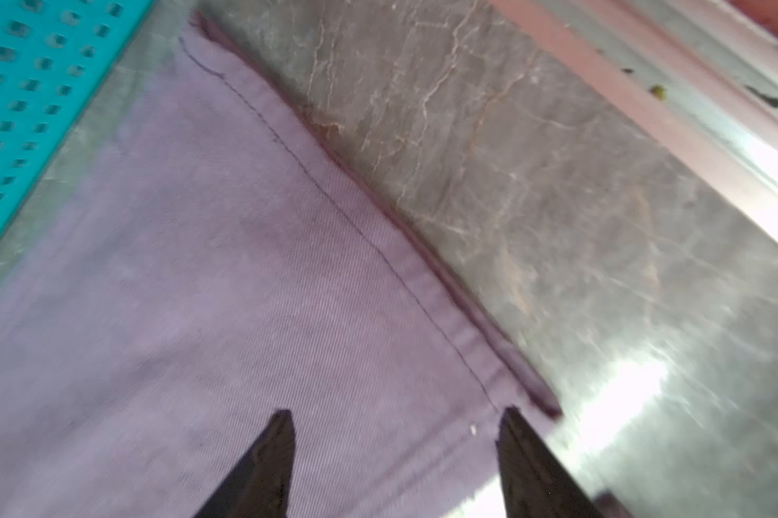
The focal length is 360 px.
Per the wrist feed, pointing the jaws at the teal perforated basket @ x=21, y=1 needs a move up.
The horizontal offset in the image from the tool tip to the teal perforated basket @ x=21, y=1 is 5 in to the left.
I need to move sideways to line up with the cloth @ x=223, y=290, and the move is 3 in to the left.
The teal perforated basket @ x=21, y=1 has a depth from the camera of 5 in.
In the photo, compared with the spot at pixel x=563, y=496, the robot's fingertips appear higher.
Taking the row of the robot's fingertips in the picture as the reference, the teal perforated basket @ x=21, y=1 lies above it.
